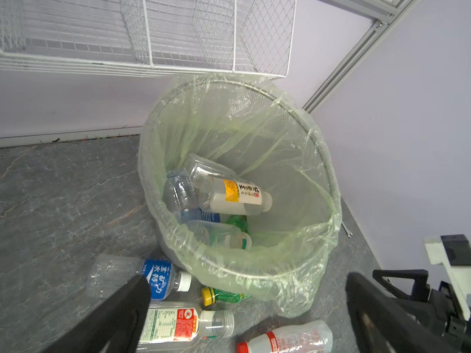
Q: Estimate the distance from the camera to the pale green bag at x=233, y=128. In centimeters, please. Roughly is fine. Answer in JSON.
A: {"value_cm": 35}
Q: The pale green bag at x=233, y=128 - right of the hand or not? Answer in JSON.
A: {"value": false}
Q: What distance is the yellow-label bottle at x=233, y=195 from the robot's fingertips? In centimeters, please. Roughly is fine. Answer in JSON.
A: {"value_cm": 25}
